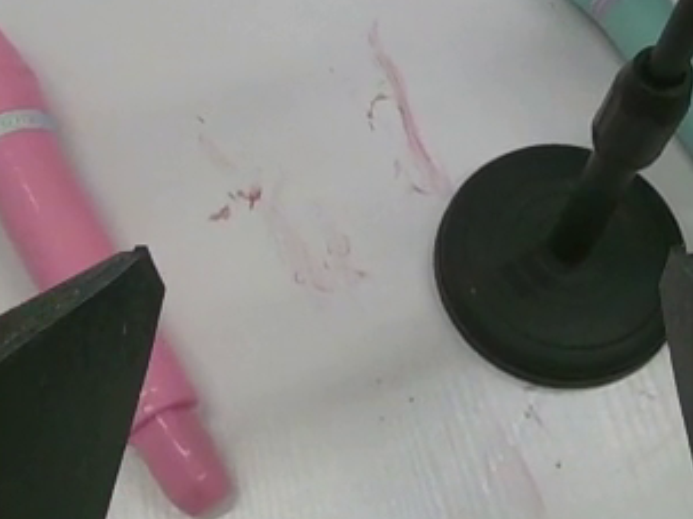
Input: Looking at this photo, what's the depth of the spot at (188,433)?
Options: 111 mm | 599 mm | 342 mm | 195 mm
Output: 342 mm
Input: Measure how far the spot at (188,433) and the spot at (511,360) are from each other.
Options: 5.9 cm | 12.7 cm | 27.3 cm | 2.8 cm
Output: 12.7 cm
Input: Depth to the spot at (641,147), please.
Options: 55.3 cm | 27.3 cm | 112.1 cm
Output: 27.3 cm
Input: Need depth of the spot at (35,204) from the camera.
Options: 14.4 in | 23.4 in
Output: 14.4 in
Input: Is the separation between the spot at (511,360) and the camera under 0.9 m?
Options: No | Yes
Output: Yes
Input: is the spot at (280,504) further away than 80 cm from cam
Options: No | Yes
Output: No
